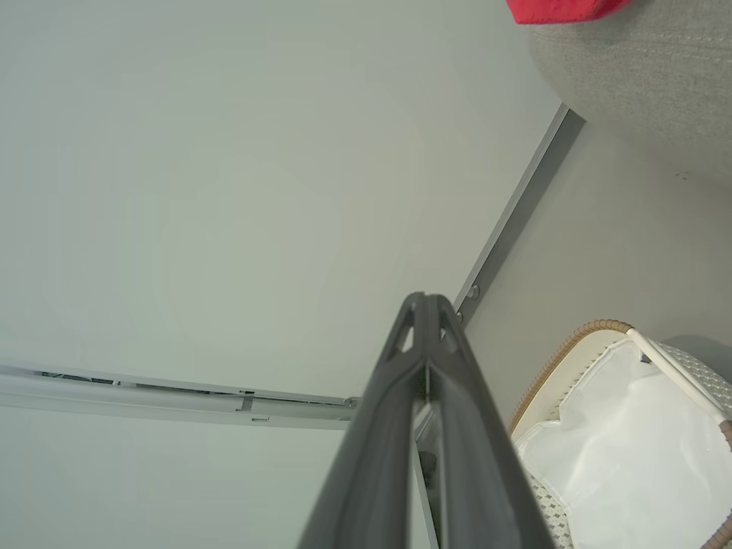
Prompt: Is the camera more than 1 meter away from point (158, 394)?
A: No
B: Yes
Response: A

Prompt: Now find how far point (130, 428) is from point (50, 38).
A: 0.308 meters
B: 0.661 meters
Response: B

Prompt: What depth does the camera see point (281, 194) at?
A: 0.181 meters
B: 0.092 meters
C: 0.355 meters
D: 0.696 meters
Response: D

